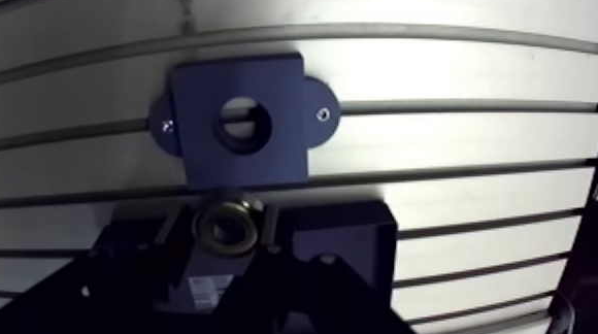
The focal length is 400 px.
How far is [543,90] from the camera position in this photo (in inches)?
9.88

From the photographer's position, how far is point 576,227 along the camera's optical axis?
0.31 metres

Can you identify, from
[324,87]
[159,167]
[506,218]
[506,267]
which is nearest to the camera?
[324,87]

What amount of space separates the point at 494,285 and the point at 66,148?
37.7 cm

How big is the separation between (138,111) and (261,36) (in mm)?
92

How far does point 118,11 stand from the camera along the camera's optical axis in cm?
21.3

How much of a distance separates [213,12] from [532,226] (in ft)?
1.00

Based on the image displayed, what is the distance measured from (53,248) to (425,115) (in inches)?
12.05

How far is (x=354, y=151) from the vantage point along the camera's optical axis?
26.2 centimetres

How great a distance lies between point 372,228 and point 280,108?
0.12 meters

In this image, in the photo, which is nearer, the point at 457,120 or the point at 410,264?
the point at 457,120

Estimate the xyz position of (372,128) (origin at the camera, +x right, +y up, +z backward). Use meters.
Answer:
(0.048, 0.025, -0.256)

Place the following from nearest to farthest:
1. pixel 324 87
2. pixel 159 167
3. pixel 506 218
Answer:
pixel 324 87
pixel 159 167
pixel 506 218

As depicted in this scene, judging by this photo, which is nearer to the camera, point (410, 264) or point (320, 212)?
point (320, 212)

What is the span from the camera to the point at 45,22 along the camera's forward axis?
20.9 cm

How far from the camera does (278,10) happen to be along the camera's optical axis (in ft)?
0.73

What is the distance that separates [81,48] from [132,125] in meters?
0.06

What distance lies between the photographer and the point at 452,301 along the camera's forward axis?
0.33m

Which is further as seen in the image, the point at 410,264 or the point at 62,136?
the point at 410,264

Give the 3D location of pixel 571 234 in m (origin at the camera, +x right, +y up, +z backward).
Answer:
(0.262, -0.062, -0.310)

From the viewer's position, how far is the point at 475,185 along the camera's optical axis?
28.0cm

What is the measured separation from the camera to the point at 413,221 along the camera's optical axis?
0.29m

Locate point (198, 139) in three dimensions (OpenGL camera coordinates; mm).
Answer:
(-58, 16, -225)
